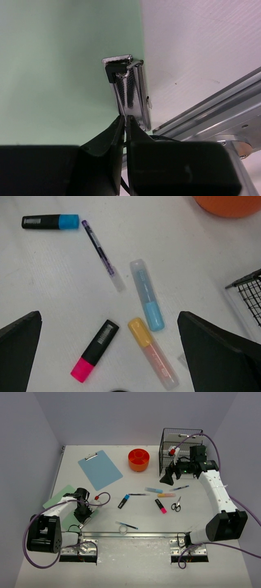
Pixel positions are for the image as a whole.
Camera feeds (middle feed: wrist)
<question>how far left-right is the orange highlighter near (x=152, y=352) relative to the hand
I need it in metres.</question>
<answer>0.065 metres right.</answer>
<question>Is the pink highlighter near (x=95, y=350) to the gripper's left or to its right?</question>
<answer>Left.</answer>
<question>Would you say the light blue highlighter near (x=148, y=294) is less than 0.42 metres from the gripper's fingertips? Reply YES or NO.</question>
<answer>YES.</answer>
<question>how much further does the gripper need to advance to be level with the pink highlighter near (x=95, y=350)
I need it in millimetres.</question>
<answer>83 millimetres.</answer>
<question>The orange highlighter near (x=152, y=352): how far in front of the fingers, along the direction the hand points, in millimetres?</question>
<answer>76 millimetres.</answer>
